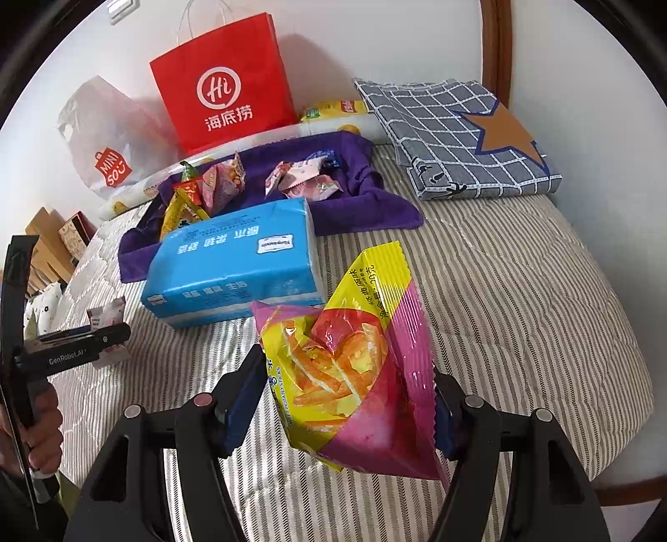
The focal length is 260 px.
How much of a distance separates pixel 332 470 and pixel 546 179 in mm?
434

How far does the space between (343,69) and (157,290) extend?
529 mm

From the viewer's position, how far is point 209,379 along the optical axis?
0.594ft

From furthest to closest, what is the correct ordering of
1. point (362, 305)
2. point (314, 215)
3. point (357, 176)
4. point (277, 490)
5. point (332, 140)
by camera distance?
point (332, 140)
point (357, 176)
point (314, 215)
point (277, 490)
point (362, 305)

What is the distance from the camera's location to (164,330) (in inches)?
8.52

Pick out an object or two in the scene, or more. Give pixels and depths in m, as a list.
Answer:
- pink-and-yellow chip bag (354, 371): 0.088 m
- grey checked cushion (455, 134): 0.316 m
- red paper bag (225, 88): 0.311 m

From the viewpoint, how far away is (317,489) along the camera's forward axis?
12.9 centimetres

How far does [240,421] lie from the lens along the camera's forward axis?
0.245 feet

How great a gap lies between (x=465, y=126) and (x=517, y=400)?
395 millimetres

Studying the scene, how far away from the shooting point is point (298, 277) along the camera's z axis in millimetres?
176

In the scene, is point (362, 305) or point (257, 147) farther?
point (257, 147)

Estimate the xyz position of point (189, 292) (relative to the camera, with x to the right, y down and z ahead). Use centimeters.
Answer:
(-11.4, 0.7, 17.3)

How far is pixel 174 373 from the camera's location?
7.32 inches

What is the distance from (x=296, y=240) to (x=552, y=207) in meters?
0.362

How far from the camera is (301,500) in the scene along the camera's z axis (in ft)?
0.409

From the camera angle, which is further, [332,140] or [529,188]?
[332,140]

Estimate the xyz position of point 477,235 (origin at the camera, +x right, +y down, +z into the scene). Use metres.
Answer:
(0.147, -0.052, 0.243)

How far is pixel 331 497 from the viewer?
0.410 ft
